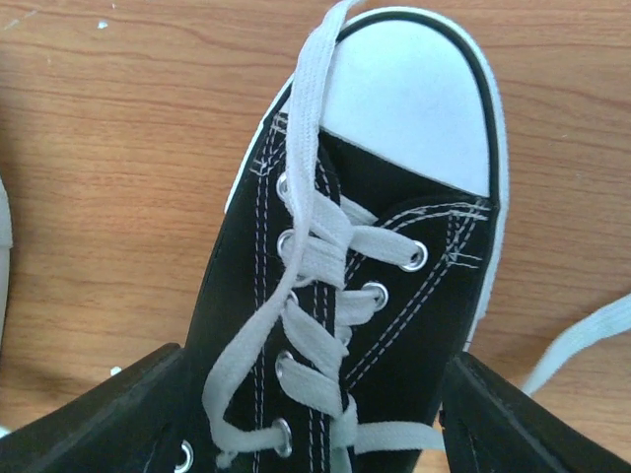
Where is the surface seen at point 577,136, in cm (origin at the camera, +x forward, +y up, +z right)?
(15.1, 3.9, 10.3)

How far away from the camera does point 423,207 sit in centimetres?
10.9

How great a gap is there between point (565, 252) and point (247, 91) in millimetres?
139

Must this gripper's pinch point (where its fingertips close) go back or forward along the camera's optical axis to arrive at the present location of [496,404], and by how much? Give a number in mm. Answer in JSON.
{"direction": "back", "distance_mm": 28}

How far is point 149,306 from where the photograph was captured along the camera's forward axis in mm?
145

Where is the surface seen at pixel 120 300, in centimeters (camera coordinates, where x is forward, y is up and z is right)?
(14.6, -2.4, -7.4)

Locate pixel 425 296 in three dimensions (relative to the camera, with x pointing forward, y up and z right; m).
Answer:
(0.109, -0.017, 0.031)

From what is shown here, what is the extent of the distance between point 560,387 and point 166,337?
0.146 metres

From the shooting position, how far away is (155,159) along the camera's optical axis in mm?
152

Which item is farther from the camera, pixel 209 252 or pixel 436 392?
pixel 209 252

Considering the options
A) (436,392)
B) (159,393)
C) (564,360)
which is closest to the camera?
(159,393)

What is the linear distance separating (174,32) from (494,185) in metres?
0.139

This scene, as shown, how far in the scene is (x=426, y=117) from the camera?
0.364 ft

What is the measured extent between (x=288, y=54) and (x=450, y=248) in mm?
103

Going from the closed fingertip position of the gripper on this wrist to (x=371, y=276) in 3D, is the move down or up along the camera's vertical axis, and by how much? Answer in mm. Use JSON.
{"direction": "up", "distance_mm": 22}

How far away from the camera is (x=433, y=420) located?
109 mm

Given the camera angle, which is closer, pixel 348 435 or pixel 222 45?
pixel 348 435

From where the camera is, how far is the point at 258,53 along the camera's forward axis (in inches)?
6.19

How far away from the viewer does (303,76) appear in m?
0.110

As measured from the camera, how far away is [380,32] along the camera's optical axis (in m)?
0.113

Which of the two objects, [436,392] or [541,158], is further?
[541,158]

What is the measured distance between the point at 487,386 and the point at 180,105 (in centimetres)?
14.5

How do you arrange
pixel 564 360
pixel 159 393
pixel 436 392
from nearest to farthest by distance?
pixel 159 393 < pixel 436 392 < pixel 564 360

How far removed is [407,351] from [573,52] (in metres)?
0.141

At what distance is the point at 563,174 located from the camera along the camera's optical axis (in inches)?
5.87

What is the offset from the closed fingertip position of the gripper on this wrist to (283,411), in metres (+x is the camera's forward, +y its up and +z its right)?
(0.002, -0.011, -0.009)

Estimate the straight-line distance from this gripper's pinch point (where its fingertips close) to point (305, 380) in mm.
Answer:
5
